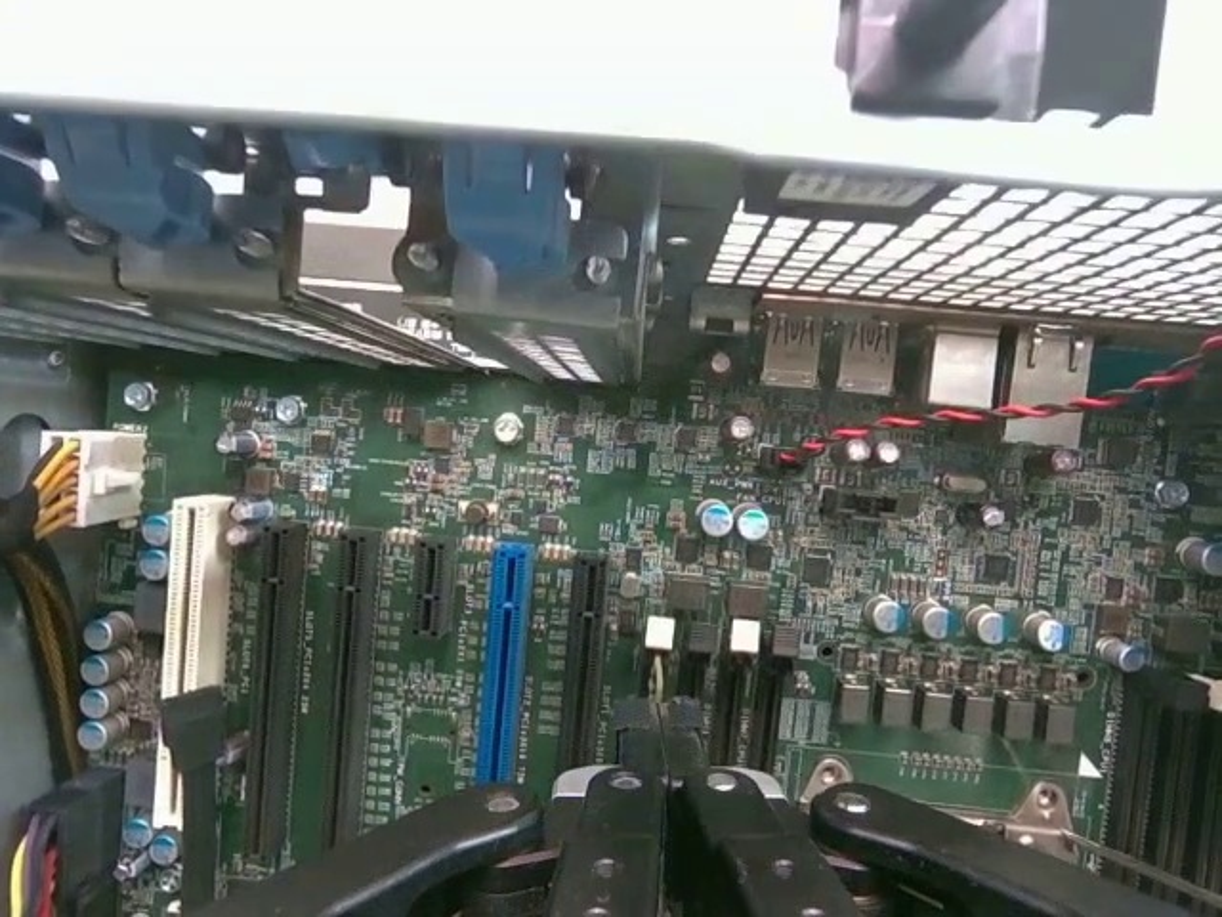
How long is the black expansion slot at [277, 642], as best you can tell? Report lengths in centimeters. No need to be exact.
I make the black expansion slot at [277, 642] about 9 centimeters.

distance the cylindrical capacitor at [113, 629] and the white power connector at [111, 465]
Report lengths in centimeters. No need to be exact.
roughly 5 centimeters

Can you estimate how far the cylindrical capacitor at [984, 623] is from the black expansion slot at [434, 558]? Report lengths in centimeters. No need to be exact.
Close to 14 centimeters.

